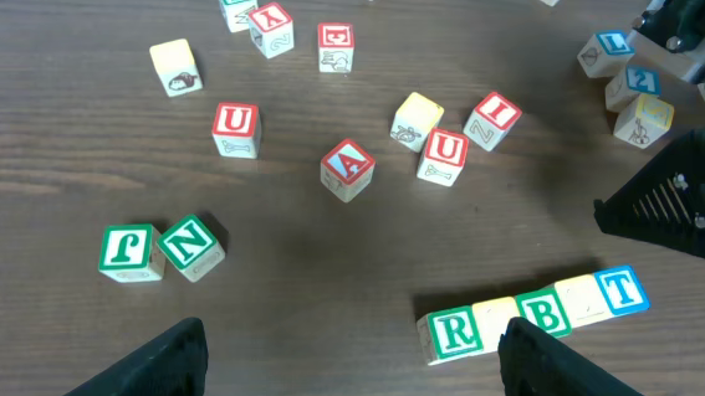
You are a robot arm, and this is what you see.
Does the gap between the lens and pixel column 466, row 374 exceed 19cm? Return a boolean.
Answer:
true
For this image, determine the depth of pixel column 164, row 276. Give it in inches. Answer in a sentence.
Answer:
From the lens, pixel column 164, row 276 is about 10.9in away.
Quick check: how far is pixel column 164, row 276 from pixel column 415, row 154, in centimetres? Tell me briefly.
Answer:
Straight-line distance, pixel column 164, row 276 to pixel column 415, row 154: 21.3cm.
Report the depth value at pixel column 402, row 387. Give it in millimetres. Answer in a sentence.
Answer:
Pixel column 402, row 387 lies at roughly 259mm from the camera.
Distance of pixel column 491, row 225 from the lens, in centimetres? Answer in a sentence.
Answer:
The depth of pixel column 491, row 225 is 31.6cm.
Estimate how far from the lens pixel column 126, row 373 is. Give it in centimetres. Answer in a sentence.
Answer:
From where the picture was taken, pixel column 126, row 373 is about 6.8cm away.
